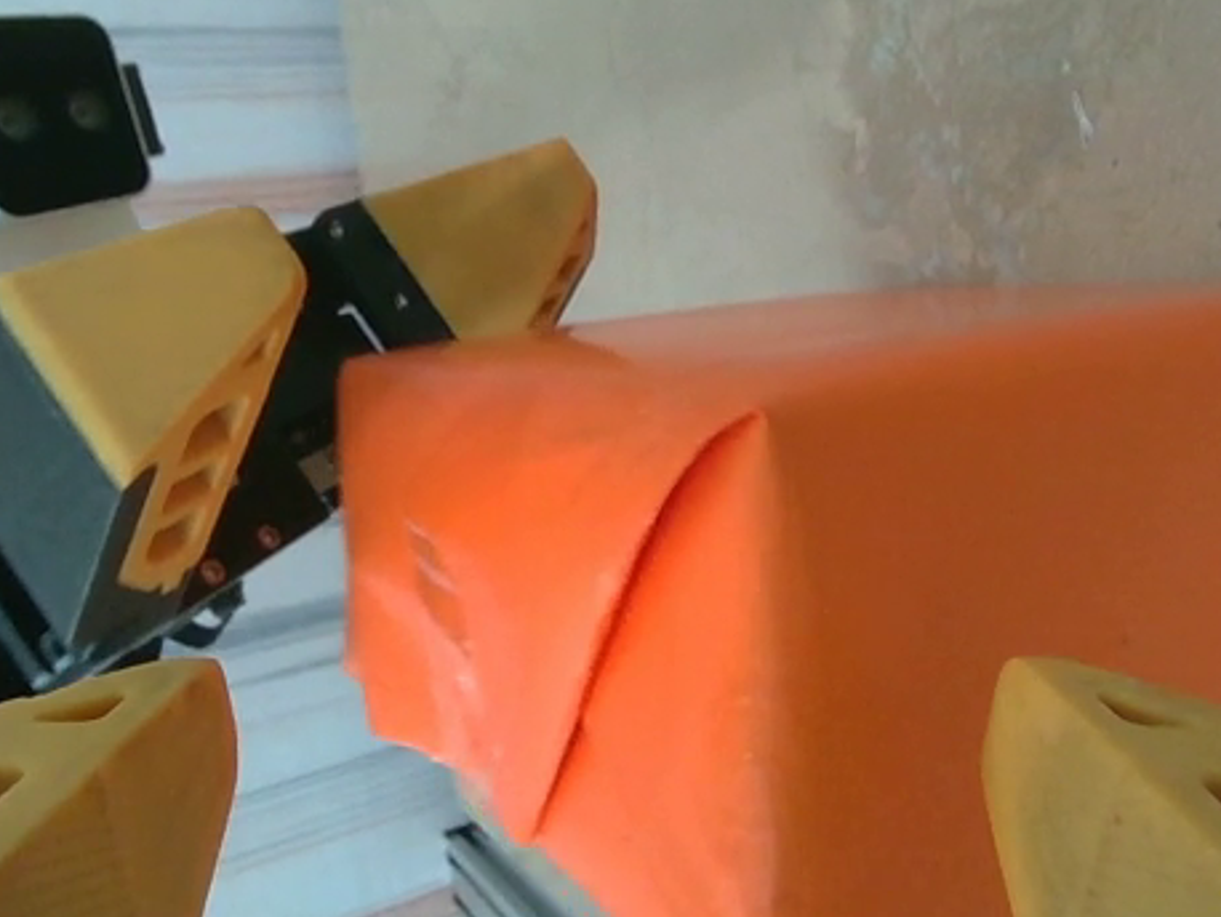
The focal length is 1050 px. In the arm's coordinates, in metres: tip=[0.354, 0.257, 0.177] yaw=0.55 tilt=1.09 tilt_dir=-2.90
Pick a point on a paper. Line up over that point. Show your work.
Paper: at (1011, 550)
Spot straight below the gripper: (853, 637)
Offset right in the picture ≈ 0.001 m
Offset up in the picture ≈ 0.005 m
Picture right, in the arm's axes = (cos(yaw), sin(yaw)) = (cos(0.55), sin(0.55)) = (0.853, 0.523)
Picture up, in the arm's axes = (-sin(yaw), cos(yaw)) = (-0.523, 0.853)
Move = offset right × picture right + offset up × picture up = 0.001 × (0.853, 0.523) + 0.005 × (-0.523, 0.853) = (-0.002, 0.005) m
Goal = tip + move = (0.354, 0.257) + (-0.002, 0.005) = (0.352, 0.262) m
Length of the move = √((-0.002)² + 0.005²) = 0.005 m
Lined up already (within 0.02 m)? 0.005 < 0.02, so yes
